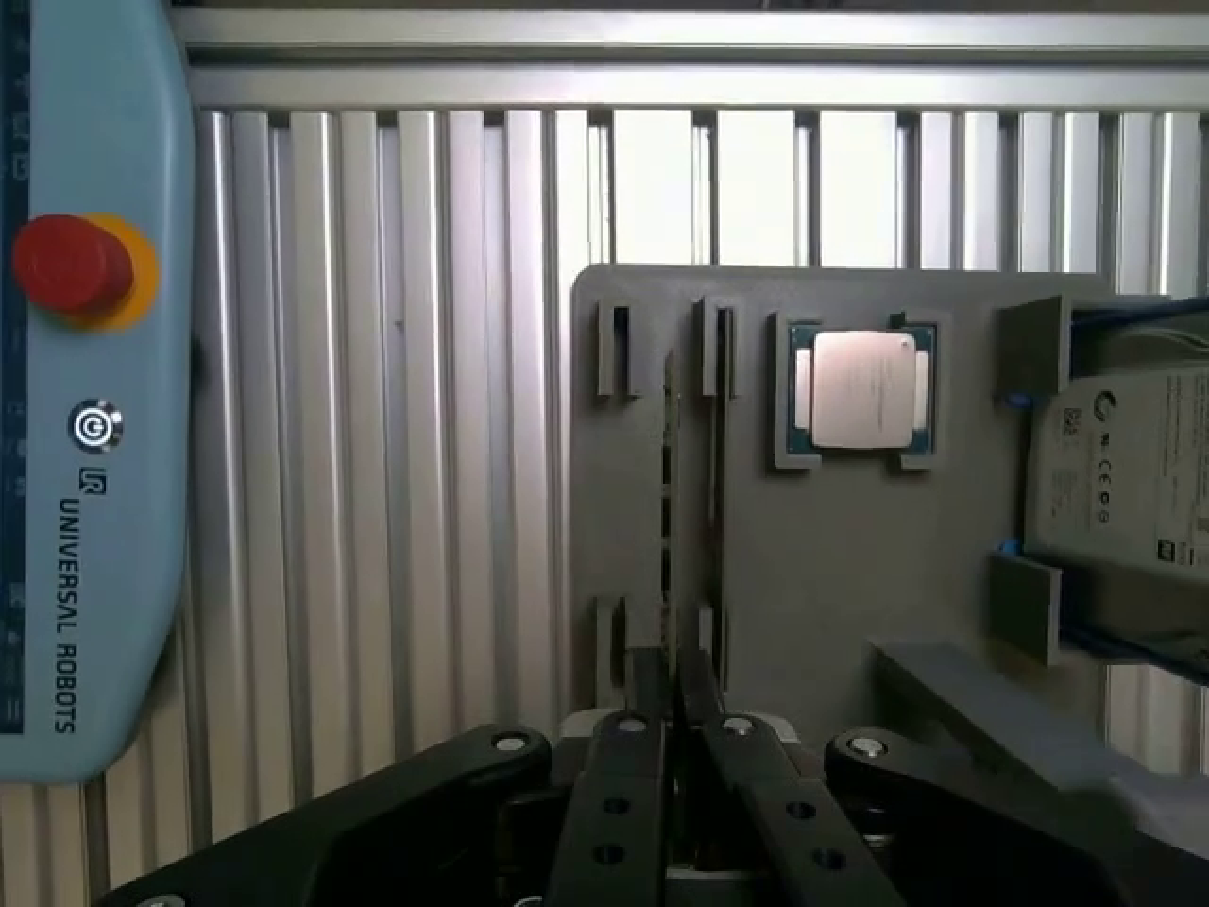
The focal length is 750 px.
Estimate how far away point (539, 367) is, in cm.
28.5
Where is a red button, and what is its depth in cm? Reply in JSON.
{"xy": [72, 269], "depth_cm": 21.8}
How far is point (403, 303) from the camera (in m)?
0.29
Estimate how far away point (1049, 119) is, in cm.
28.9
